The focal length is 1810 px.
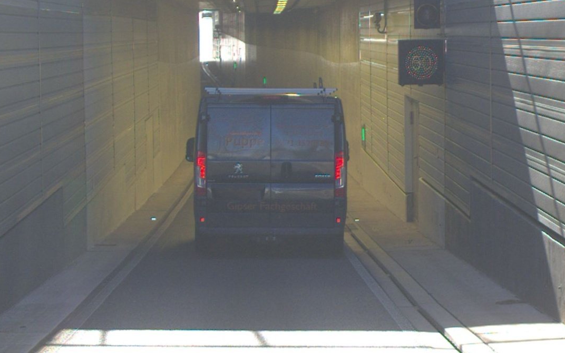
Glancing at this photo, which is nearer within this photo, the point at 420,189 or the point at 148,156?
the point at 420,189

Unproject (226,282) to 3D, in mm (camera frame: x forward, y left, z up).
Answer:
(19649, 603, -1143)

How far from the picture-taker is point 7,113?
1577 centimetres

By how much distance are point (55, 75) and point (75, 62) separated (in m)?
2.20

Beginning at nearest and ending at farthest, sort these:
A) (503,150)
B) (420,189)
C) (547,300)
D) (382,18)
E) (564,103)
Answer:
(564,103) < (547,300) < (503,150) < (420,189) < (382,18)

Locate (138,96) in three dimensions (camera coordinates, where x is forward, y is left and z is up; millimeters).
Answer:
(31090, 2484, 1370)

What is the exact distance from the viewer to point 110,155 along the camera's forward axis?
26.0m

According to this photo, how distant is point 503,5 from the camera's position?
20.0 meters

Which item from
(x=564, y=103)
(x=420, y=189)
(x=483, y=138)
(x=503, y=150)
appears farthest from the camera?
(x=420, y=189)

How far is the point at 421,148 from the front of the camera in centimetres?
3087

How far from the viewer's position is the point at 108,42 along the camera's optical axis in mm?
25866

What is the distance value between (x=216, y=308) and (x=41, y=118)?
2850 millimetres

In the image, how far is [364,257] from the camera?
23.4 m

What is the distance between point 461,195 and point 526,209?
21.7 ft

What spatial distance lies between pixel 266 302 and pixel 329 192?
575 cm

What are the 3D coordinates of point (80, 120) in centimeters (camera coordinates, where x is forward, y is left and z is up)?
(2180, 244, 67)

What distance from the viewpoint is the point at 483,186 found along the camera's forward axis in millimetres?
21945

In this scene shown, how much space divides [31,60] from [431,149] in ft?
46.8

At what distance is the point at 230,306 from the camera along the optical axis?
672 inches

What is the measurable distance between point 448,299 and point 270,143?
606 centimetres

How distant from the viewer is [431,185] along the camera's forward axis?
101ft

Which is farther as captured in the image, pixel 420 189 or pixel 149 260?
pixel 420 189

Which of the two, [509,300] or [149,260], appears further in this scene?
[149,260]
